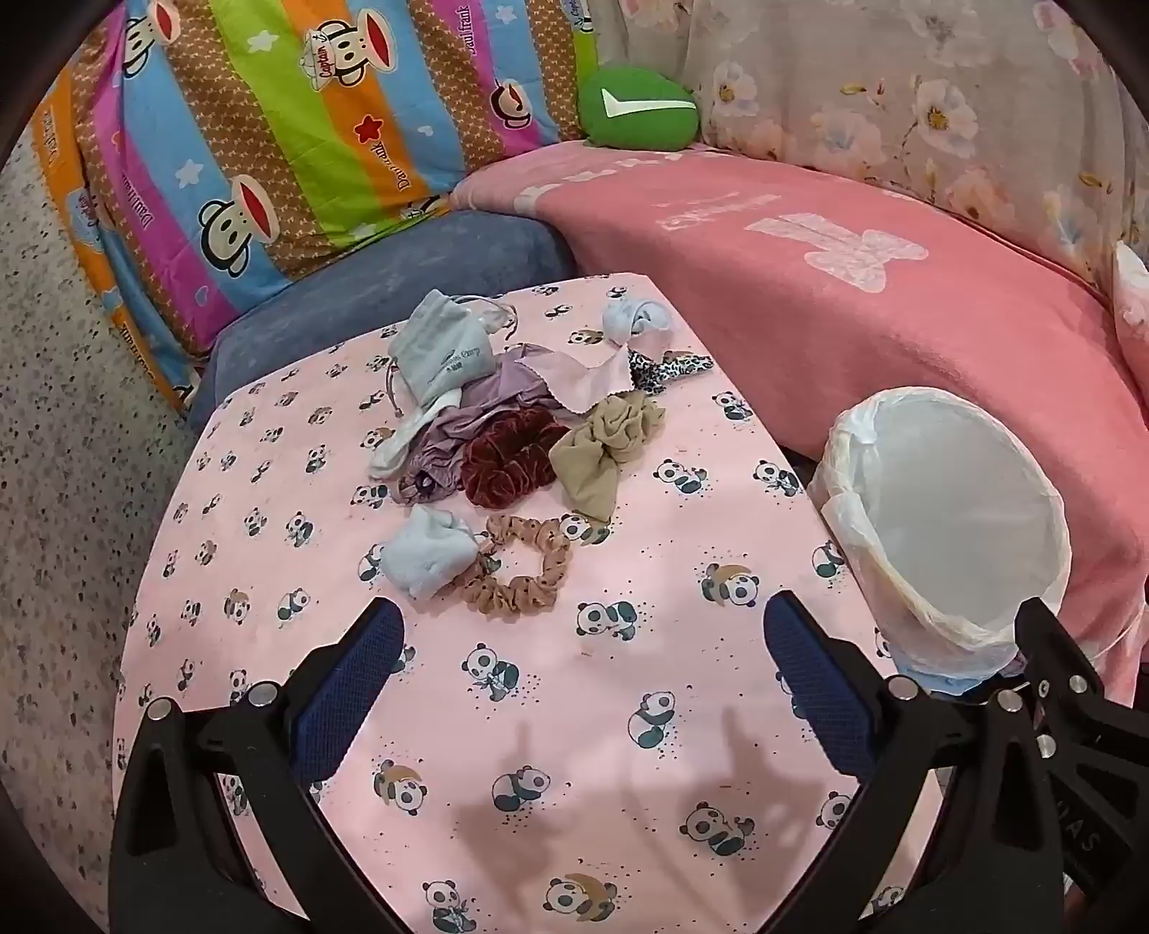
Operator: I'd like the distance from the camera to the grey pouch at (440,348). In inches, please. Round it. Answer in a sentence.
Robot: Measured from the camera, the grey pouch at (440,348) is 13 inches away.
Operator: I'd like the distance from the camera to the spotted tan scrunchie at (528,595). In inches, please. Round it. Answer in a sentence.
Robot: Measured from the camera, the spotted tan scrunchie at (528,595) is 10 inches away.
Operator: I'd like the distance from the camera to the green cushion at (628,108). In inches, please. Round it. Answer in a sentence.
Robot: Measured from the camera, the green cushion at (628,108) is 36 inches away.
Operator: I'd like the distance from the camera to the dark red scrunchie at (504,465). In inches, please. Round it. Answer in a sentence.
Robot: Measured from the camera, the dark red scrunchie at (504,465) is 12 inches away.
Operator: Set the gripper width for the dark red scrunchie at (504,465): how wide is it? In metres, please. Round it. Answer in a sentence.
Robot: The physical width of the dark red scrunchie at (504,465) comes out to 0.06 metres.
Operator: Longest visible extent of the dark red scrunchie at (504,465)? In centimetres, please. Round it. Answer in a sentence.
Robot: The real-world length of the dark red scrunchie at (504,465) comes to approximately 8 centimetres.
